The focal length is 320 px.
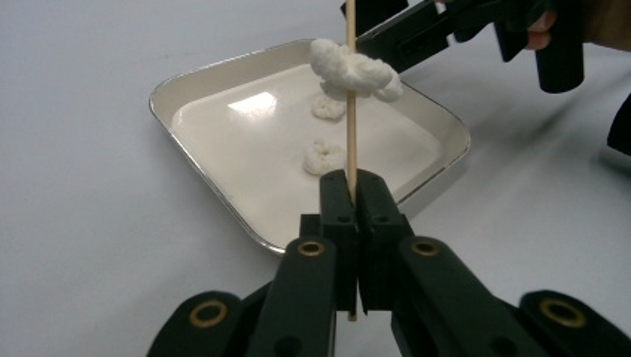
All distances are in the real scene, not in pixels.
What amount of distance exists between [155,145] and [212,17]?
0.176 metres

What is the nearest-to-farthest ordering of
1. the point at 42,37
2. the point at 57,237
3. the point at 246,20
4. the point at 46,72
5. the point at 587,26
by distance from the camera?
the point at 57,237, the point at 587,26, the point at 46,72, the point at 42,37, the point at 246,20

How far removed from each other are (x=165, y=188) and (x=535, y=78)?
1.051 feet

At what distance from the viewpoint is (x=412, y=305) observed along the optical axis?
6.3cm

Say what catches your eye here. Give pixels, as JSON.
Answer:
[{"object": "thin wooden skewer", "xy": [353, 134]}]

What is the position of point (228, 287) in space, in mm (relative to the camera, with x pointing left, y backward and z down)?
(37, -135, 46)

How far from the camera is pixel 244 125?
7.90 inches

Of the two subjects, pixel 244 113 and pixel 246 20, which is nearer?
pixel 244 113

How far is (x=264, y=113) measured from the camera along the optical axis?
8.30 inches

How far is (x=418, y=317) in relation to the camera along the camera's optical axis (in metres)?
0.063

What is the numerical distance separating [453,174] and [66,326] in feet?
0.656

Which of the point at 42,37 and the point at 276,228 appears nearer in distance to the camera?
the point at 276,228

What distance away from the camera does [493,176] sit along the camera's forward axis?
199 millimetres

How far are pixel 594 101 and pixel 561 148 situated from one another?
9.3 cm

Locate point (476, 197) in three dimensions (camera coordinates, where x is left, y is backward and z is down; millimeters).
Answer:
(-93, -185, 11)

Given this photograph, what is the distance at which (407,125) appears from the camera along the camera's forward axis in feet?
0.722

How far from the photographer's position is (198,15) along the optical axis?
30.1 centimetres

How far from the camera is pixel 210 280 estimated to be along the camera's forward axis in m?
0.136
